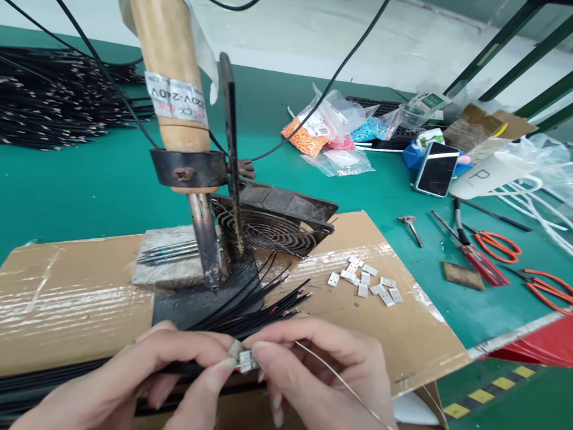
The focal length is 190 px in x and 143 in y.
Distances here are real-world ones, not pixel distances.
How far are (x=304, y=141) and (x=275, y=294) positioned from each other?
0.396 meters

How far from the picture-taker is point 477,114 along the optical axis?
1.477 feet

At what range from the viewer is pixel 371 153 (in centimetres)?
48.8

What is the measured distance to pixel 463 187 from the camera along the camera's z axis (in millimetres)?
402

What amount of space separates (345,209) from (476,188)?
304 millimetres

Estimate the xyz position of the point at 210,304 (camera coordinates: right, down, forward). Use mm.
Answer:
(-83, 130, 209)

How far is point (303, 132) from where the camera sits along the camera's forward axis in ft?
1.340

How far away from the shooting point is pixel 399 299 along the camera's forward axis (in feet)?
0.773

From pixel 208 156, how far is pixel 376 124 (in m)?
0.534

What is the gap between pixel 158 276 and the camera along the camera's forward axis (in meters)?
0.175

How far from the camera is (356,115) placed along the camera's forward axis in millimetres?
402

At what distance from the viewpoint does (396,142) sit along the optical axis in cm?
49.3

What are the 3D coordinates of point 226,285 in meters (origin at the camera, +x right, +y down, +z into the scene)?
(-0.071, 0.111, 0.227)

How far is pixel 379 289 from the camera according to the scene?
0.243 m

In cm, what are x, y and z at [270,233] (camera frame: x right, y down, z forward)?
(-1.7, 2.7, 20.8)

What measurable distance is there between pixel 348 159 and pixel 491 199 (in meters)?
0.390
